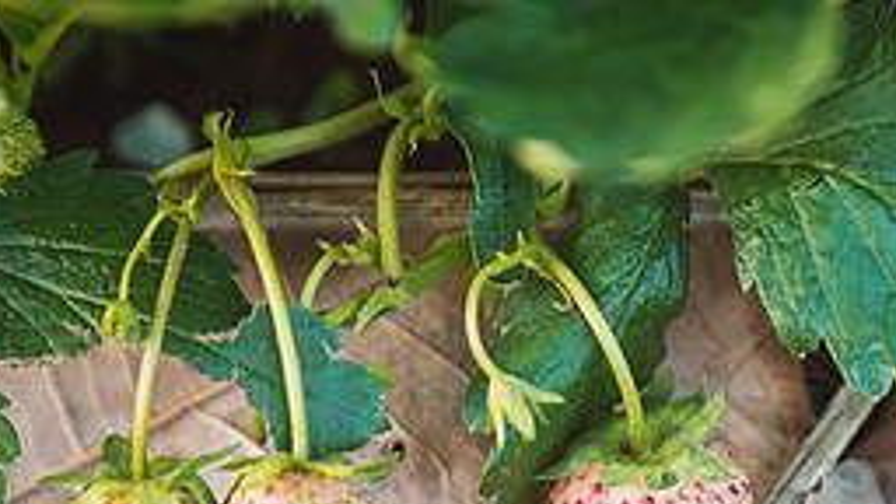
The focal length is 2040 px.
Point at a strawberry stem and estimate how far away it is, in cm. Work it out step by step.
Location: (267, 278)
Edges: (215, 120), (306, 460)
Span in pixels = sqrt((306 - 215)^2 + (460 - 120)^2) = 352 px
Real span: about 5.2 cm
Depth = focal length * real span / span in pixels = 2040 * 5.2 / 352 = 30.1 cm
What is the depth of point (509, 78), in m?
0.22
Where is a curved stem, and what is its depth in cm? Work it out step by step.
Location: (162, 320)
Edges: (134, 477), (197, 187)
Span in pixels = sqrt((197 - 134)^2 + (477 - 187)^2) = 297 px
Real span: about 4.3 cm
Depth = focal length * real span / span in pixels = 2040 * 4.3 / 297 = 29.5 cm
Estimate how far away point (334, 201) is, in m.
0.34
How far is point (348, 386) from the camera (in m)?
0.30
